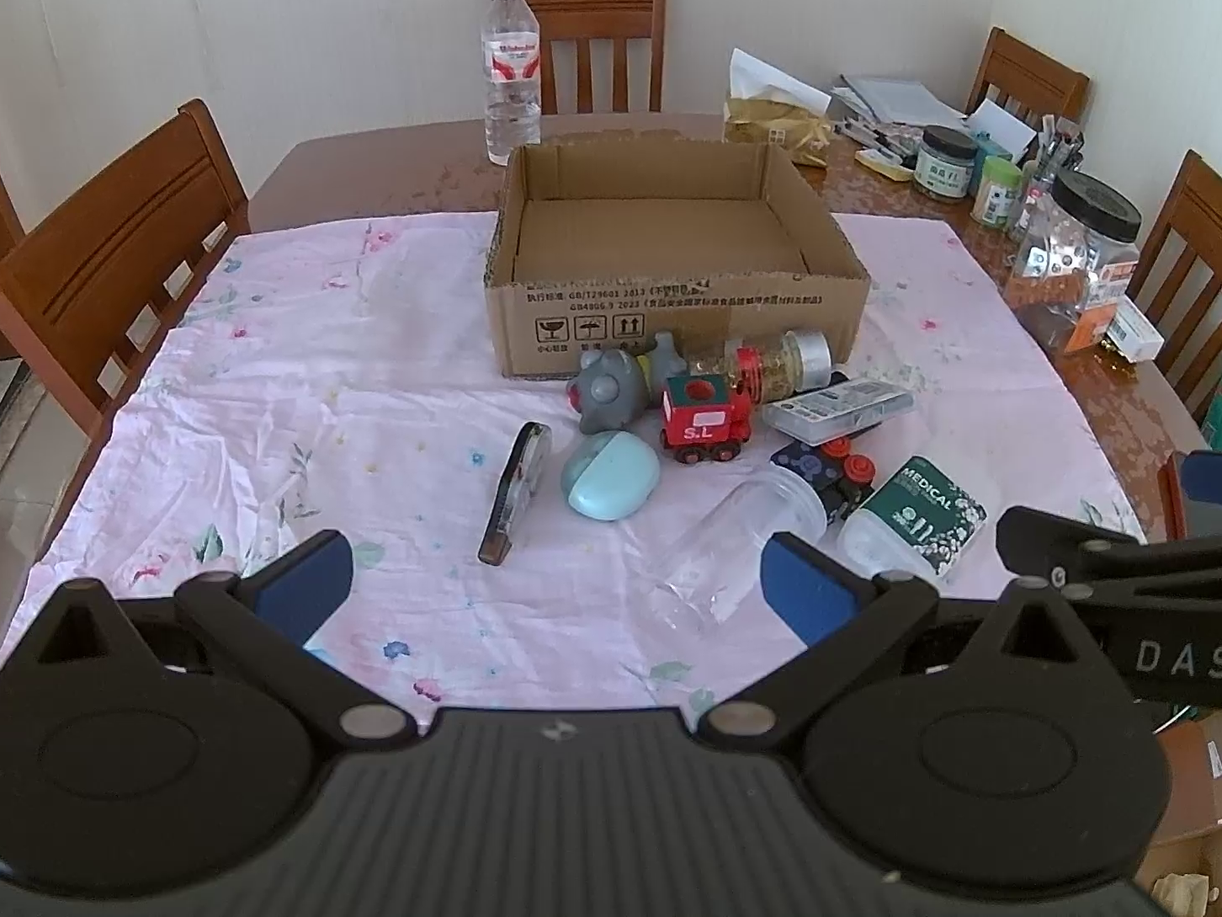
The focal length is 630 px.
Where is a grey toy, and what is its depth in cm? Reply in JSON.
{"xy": [608, 394], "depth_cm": 37.3}
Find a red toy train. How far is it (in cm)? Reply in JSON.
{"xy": [707, 417], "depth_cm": 34.4}
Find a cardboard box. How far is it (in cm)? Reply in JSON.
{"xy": [618, 242], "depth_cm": 53.4}
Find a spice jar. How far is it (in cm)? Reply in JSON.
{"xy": [945, 154], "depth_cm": 59.0}
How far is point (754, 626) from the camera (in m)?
0.292
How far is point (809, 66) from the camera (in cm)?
133.8
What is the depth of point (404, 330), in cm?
46.9
